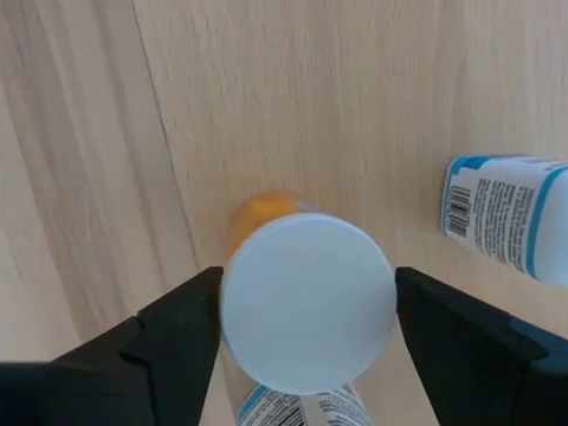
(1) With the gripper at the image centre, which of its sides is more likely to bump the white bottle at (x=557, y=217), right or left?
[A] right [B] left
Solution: A
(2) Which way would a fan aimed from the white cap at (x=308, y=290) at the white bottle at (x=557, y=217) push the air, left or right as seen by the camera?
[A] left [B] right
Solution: B
